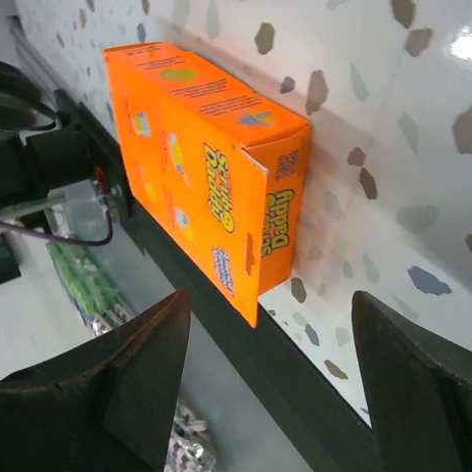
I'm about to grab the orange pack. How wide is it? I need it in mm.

Approx. 152 mm

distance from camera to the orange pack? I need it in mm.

Approx. 179 mm

